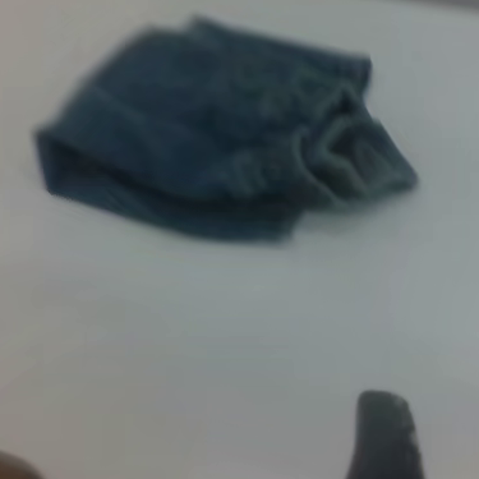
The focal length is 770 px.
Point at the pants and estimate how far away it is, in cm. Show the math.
Location: (199, 134)
Endpoints: (72, 97), (417, 178)
Apparent size = √((417 - 72)² + (178 - 97)²) = 354 px
True size ≈ 30.7 cm
Depth = focal length · true size / apparent size = 770 · 30.7 / 354 = 66.8 cm
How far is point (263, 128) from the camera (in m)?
0.60
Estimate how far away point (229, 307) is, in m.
0.57
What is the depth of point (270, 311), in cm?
56.7
